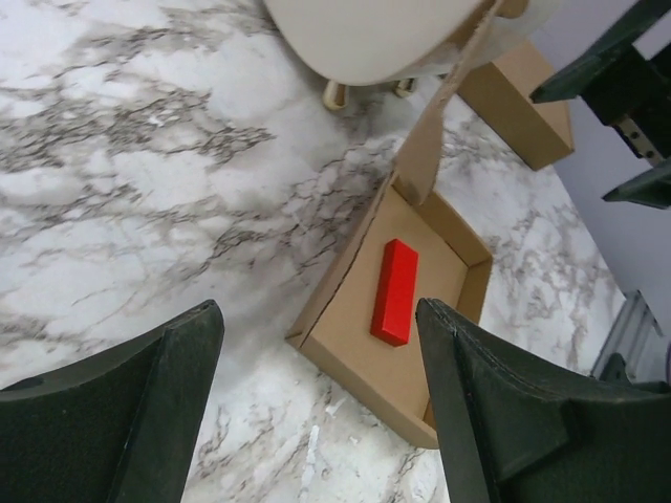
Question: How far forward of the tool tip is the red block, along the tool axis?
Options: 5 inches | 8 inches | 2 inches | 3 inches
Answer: 3 inches

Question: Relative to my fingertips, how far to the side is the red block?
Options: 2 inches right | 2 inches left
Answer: 2 inches right

